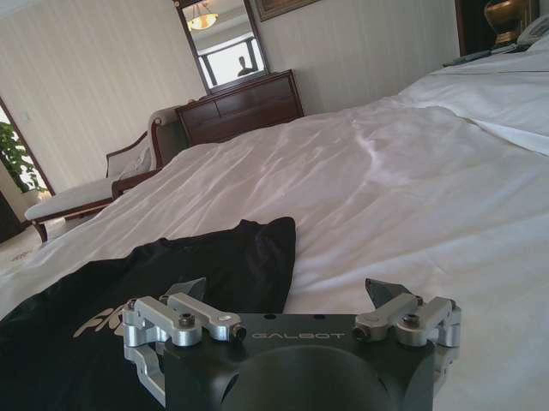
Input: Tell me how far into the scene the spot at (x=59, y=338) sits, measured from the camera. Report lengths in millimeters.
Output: Depth: 435 mm.
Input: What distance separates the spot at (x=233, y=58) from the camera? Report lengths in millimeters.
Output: Maybe 3410 mm.
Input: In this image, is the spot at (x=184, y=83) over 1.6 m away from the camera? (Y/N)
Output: Y
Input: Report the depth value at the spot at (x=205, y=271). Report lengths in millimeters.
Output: Around 476 mm.
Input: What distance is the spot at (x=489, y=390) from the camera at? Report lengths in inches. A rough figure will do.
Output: Depth: 9 in.
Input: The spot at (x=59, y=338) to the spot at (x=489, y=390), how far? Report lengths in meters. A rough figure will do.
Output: My estimate is 0.48 m.
